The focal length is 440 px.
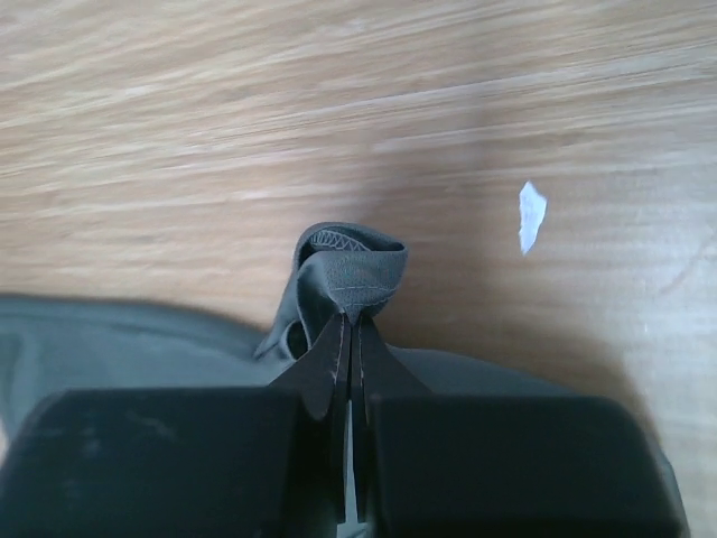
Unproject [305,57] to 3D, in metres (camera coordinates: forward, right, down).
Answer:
(0.197, -0.025, -0.095)

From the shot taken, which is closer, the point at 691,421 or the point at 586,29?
the point at 586,29

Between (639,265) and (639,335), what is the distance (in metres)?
0.031

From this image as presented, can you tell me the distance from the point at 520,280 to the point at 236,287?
15.7 centimetres

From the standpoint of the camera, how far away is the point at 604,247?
173 mm

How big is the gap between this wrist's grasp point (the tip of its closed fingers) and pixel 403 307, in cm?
7.2

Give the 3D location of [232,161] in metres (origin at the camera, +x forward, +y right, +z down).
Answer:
(0.231, -0.067, -0.056)

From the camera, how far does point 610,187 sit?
0.166 metres

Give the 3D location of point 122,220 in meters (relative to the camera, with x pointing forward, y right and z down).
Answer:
(0.279, -0.152, -0.031)

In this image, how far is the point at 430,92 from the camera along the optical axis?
181mm

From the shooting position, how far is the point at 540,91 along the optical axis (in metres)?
0.165

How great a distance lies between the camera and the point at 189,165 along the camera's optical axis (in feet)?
0.797

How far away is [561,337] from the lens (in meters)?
0.191

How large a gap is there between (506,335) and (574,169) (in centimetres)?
7.8

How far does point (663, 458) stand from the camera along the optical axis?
0.189 m

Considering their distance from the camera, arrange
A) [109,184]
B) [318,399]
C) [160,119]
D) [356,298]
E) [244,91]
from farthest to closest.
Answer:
1. [109,184]
2. [160,119]
3. [244,91]
4. [356,298]
5. [318,399]

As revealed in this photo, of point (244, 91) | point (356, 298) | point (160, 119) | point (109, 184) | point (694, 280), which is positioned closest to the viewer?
point (356, 298)

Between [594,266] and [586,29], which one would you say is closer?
[586,29]

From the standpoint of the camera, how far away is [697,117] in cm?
14.9

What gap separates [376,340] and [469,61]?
4.81 inches

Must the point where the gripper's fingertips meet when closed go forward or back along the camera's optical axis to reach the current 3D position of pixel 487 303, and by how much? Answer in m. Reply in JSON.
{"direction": "forward", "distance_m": 0.050}

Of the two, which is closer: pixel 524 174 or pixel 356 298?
pixel 356 298

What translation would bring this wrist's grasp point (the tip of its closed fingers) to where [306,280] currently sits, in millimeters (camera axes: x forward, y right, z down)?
(6, -16, -14)

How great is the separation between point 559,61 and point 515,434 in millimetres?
166

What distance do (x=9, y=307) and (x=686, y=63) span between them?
0.469 metres

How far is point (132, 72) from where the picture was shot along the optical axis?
238 millimetres

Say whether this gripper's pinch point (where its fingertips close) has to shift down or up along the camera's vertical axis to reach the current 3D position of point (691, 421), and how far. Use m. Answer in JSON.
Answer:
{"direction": "down", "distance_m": 0.046}
